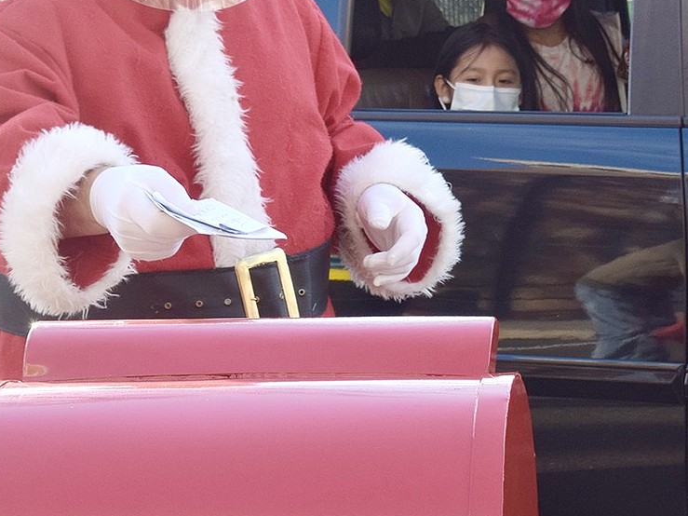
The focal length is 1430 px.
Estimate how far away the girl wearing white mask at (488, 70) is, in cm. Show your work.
Edge pixels: (433, 76), (528, 76)
Real size ≈ 22.4 cm
Size in pixels = 528 − 433 = 95 px
Distance from the camera = focal length × real size / size in pixels = 1430 × 22.4 / 95 = 337.2 cm
